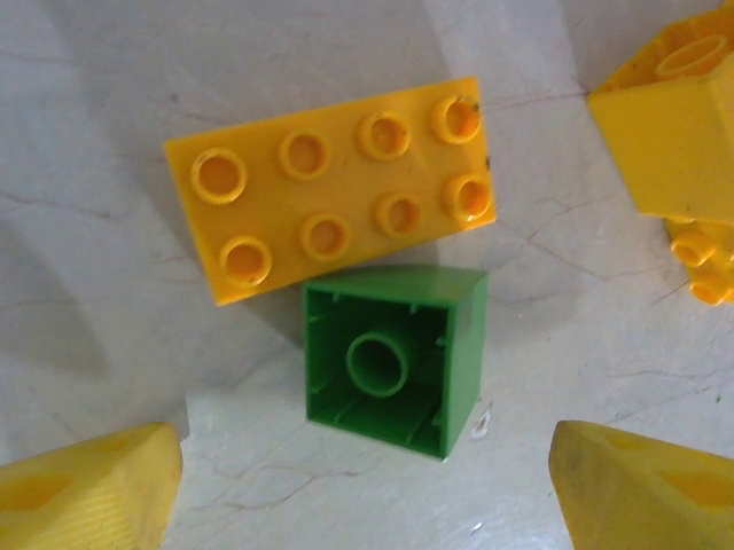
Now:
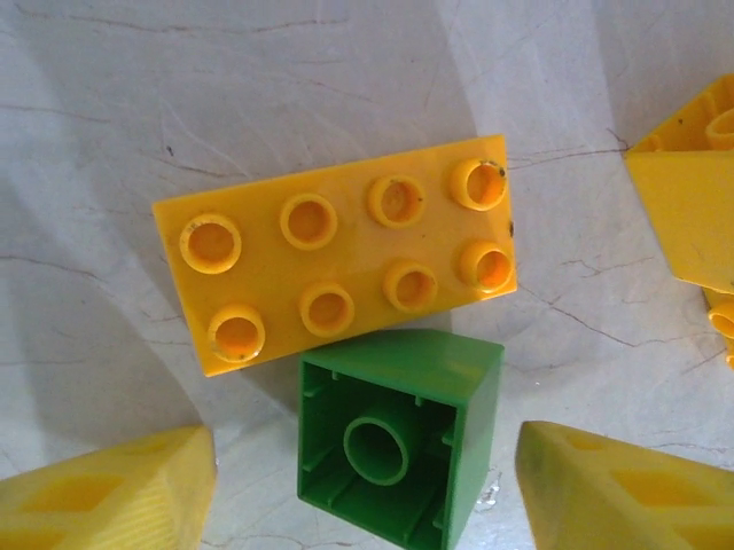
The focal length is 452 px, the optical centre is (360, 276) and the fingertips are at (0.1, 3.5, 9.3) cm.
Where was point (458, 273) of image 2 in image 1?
[441, 202]
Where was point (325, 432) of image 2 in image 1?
[329, 356]
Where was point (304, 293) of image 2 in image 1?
[304, 222]
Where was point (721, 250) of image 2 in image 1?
[676, 177]
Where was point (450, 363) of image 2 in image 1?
[439, 281]
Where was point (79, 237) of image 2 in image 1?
[95, 181]
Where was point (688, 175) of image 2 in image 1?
[643, 109]
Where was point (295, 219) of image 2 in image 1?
[294, 154]
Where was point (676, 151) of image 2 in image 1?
[634, 87]
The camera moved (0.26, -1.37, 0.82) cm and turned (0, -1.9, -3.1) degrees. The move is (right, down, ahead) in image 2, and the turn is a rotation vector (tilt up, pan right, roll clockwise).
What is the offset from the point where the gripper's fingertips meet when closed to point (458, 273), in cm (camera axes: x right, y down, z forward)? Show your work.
Match in image 1: (441, 202)
Lens distortion: small
Without the rotation = (441, 202) rotated by (0, 1.9, 3.1) degrees = (460, 206)
Disparity in y = 206 - 273 = -67 px
Pixels from centre = 206 - 276 = -70 px
Depth = (focal length * move down - pixels from centre * move ahead) / disparity = (452 * (-1.37) - (-70) * 0.82) / (-67) = (-619.24 - (-57.4)) / (-67) = -561.84 / (-67) = 8.4 cm
Right of the camera = (x - centre x) * depth / focal length = (458 - 360) * 8.4 / 452 = 1.8 cm
Down from the camera = (y - centre y) * depth / focal length = (273 - 276) * 8.4 / 452 = -0.1 cm
From the fingertips = (right, down, depth) - fingertips = (1.8, -0.1, 8.4) - (0.1, 3.5, 9.3) = (1.7, -3.6, -0.9) cm
Between the fingers? no
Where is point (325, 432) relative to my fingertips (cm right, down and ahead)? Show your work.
Match in image 1: (329, 356)
Lens distortion: small
Without the rotation = (329, 356) rotated by (0, 1.9, 3.1) degrees = (340, 354)
Disparity in y = 354 - 432 = -78 px
Pixels from centre = 354 - 276 = 78 px
Depth = (focal length * move down - pixels from centre * move ahead) / disparity = (452 * (-1.37) - 78 * 0.82) / (-78) = (-619.24 - 63.96) / (-78) = -683.2 / (-78) = 8.8 cm
Right of the camera = (x - centre x) * depth / focal length = (325 - 360) * 8.8 / 452 = -0.7 cm
Down from the camera = (y - centre y) * depth / focal length = (432 - 276) * 8.8 / 452 = 3.0 cm
From the fingertips = (right, down, depth) - fingertips = (-0.7, 3.0, 8.8) - (0.1, 3.5, 9.3) = (-0.8, -0.5, -0.5) cm
Between the fingers? yes
